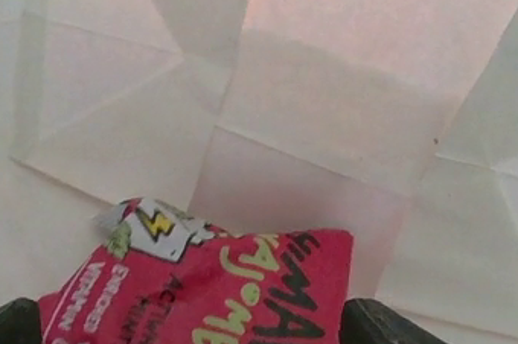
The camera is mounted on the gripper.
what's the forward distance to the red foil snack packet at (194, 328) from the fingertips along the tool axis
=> 1.4cm
